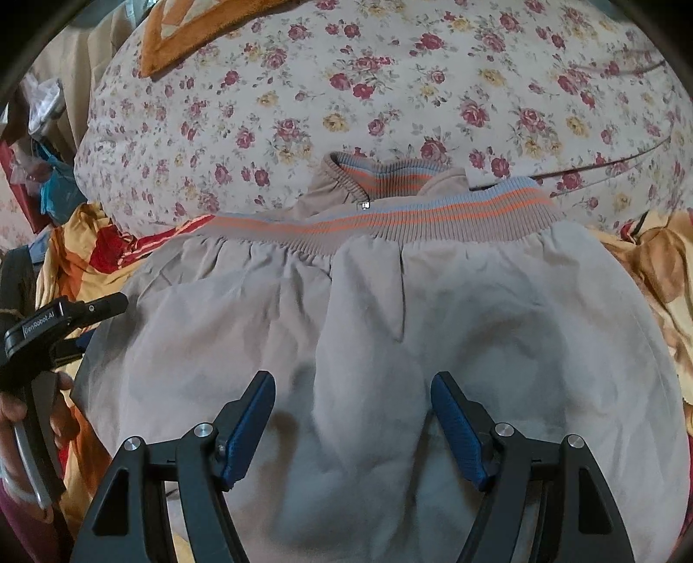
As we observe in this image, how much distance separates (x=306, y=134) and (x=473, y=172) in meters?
0.18

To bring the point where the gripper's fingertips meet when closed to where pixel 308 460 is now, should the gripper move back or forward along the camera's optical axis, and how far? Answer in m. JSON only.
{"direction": "back", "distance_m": 0.028}

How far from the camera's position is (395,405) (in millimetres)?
108

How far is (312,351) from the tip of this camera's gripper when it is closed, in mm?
25

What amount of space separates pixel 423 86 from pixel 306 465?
0.31 meters

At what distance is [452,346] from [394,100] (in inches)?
9.31

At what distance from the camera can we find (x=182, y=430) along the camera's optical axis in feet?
0.38

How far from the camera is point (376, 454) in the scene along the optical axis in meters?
0.10

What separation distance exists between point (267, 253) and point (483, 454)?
18.2 cm

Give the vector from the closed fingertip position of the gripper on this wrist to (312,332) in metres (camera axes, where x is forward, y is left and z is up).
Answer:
(0.015, 0.021, 0.022)

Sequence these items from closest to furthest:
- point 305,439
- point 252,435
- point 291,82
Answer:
point 252,435 → point 305,439 → point 291,82

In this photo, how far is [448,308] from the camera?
13.2cm

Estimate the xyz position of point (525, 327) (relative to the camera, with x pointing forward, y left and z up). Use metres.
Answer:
(0.110, -0.086, -0.010)

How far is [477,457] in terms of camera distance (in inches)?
2.51

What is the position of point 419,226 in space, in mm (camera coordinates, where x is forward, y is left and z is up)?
(176, -49, 55)

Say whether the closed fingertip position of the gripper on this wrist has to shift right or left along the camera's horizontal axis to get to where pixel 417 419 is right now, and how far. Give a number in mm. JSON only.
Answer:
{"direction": "right", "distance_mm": 28}

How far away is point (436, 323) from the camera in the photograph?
0.13m

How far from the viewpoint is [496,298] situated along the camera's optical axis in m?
0.12

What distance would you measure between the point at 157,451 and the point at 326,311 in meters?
0.11

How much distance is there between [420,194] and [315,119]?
146 millimetres

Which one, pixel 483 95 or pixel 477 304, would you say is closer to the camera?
pixel 477 304

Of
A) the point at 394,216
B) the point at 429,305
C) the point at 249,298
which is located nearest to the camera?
the point at 429,305

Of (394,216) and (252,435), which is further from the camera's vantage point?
(394,216)

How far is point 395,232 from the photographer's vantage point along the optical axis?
178 mm

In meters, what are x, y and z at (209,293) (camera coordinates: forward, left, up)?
(0.169, 0.097, 0.009)

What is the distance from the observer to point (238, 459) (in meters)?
0.07

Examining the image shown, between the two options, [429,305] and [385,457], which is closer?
[385,457]
